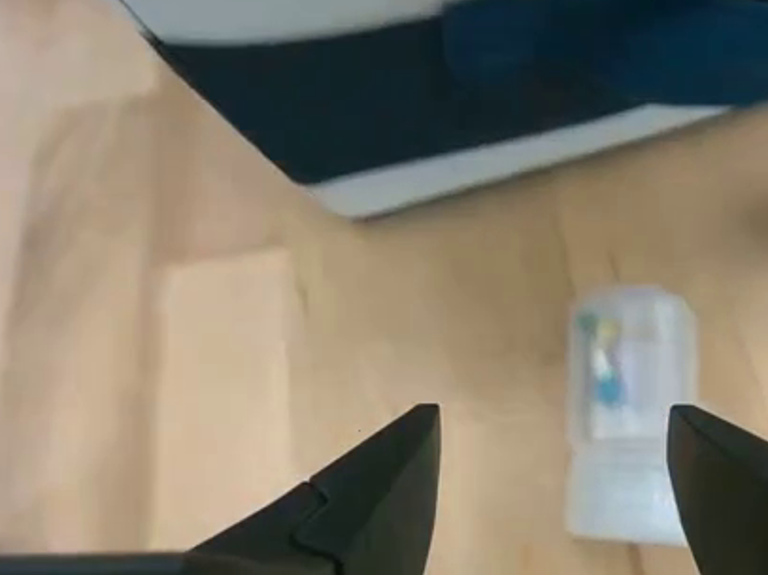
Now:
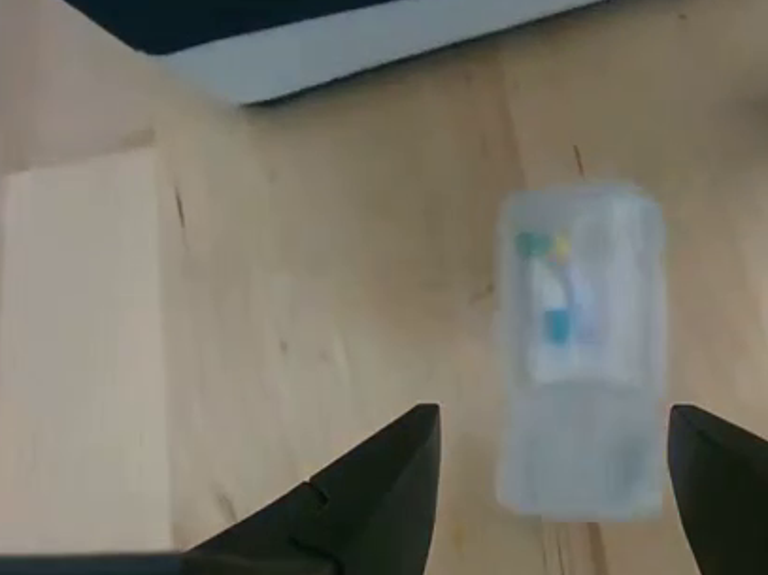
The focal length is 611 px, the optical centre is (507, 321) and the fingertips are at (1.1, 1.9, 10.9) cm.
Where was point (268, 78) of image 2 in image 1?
[381, 199]
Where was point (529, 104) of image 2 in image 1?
[575, 217]
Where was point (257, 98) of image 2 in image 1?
[369, 214]
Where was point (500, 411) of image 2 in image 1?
[567, 461]
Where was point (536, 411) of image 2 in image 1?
[595, 461]
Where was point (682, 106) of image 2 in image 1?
[692, 220]
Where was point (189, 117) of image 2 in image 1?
[312, 226]
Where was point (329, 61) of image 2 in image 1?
[428, 187]
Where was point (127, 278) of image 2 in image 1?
[262, 349]
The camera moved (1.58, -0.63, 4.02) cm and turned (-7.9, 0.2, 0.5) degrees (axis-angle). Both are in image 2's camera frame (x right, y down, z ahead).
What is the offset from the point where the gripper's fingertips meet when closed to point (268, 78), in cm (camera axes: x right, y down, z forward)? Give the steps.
Match in image 1: (381, 199)
Lens distortion: small
Without the rotation = (381, 199) rotated by (7.9, -0.2, -0.5) degrees = (372, 109)
Disparity in x = 372 − 268 = 104 px
Pixels from centre = 372 − 507 = -135 px
Depth = (focal length × move right − pixels from centre × move ahead) / disparity = (611 × 1.58 − (-135) × 4.02) / 104 = (965.38 − (-542.7)) / 104 = 1508.08 / 104 = 14.5 cm
Right of the camera = (x − centre x) × depth / focal length = (268 − 507) × 14.5 / 611 = -5.7 cm
Down from the camera = (y − centre y) × depth / focal length = (78 − 321) × 14.5 / 611 = -5.8 cm
Offset = (right, down, depth) − fingertips = (-5.7, -5.8, 14.5) − (1.1, 1.9, 10.9) = (-6.8, -7.7, 3.6) cm
Between the fingers? no
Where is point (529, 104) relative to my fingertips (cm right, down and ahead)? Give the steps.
Match in image 1: (575, 217)
Lens distortion: small
Without the rotation = (575, 217) rotated by (7.9, -0.2, -0.5) degrees = (574, 127)
Disparity in x = 574 − 529 = 45 px
Pixels from centre = 574 − 507 = 67 px
Depth = (focal length × move right − pixels from centre × move ahead) / disparity = (611 × 1.58 − 67 × 4.02) / 45 = (965.38 − 269.34) / 45 = 696.04 / 45 = 15.5 cm
Right of the camera = (x − centre x) × depth / focal length = (529 − 507) × 15.5 / 611 = 0.6 cm
Down from the camera = (y − centre y) × depth / focal length = (104 − 321) × 15.5 / 611 = -5.5 cm
Offset = (right, down, depth) − fingertips = (0.6, -5.5, 15.5) − (1.1, 1.9, 10.9) = (-0.5, -7.4, 4.6) cm
Between the fingers? no
